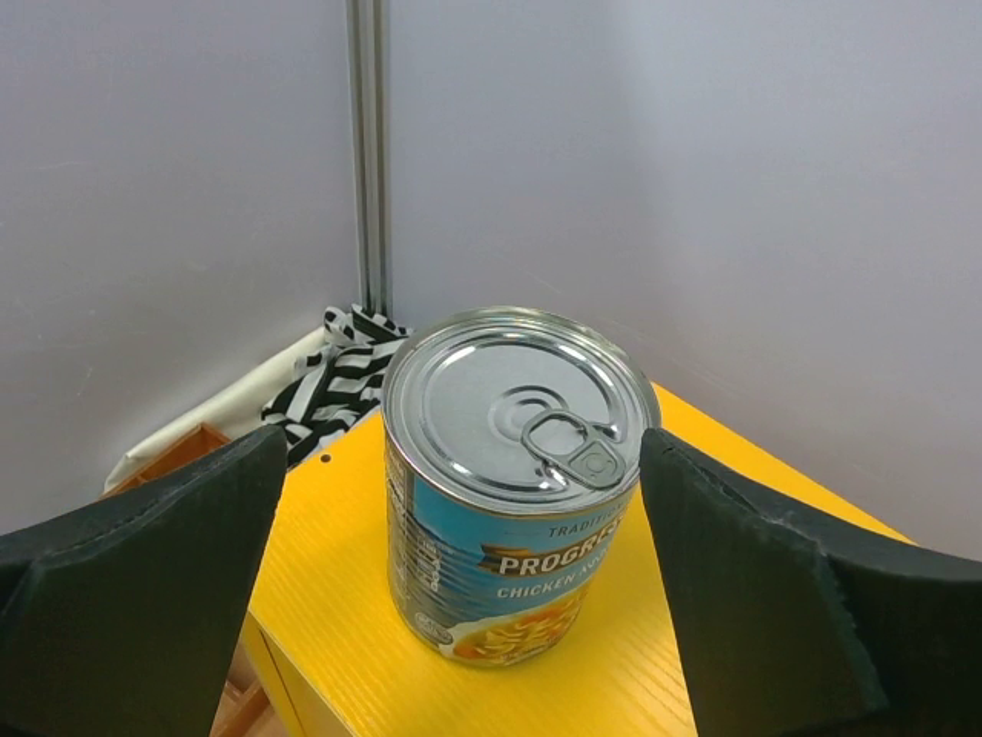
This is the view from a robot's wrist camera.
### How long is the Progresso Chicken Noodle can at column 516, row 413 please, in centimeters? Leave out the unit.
13.1

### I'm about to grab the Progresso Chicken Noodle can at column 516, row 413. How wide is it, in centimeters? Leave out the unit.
7.2

